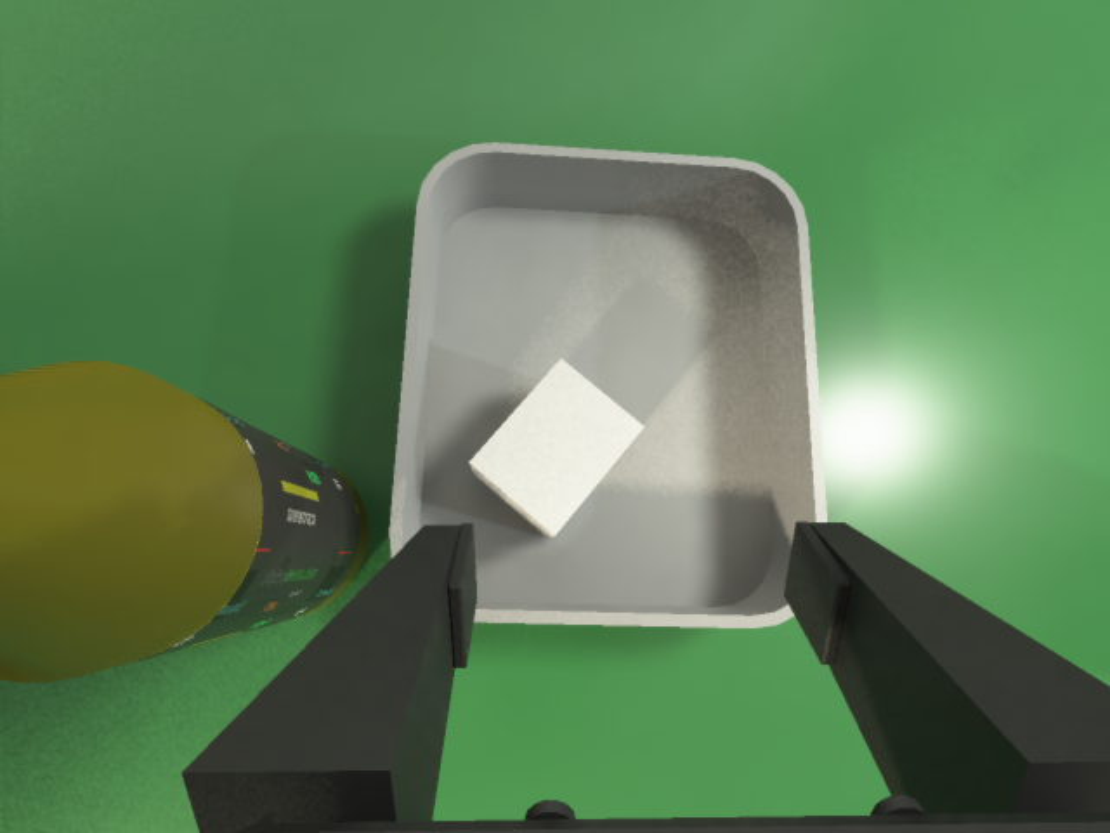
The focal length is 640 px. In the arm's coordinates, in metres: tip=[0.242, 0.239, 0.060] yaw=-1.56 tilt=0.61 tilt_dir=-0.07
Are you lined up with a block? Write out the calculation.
Block: at (555, 448)
Going straight down, the gripper lands at: (575, 559)
Offset right in the image ≈ -0.010 m
Offset up in the image ≈ 0.037 m
Image right, in the arm's axes = (cos(yaw), sin(yaw)) = (cos(-1.56), sin(-1.56)) = (0.011, -1.000)
Image up, in the arm's axes = (-sin(yaw), cos(yaw)) = (1.000, 0.011)
Move = offset right × image right + offset up × image up = -0.010 × (0.011, -1.000) + 0.037 × (1.000, 0.011) = (0.037, 0.010) m
Target = tip + move = (0.242, 0.239) + (0.037, 0.010) = (0.279, 0.249) m
Length of the move = √(0.037² + 0.010²) = 0.038 m
Lined up (within 0.02 m)? 0.038 ≥ 0.02, so no
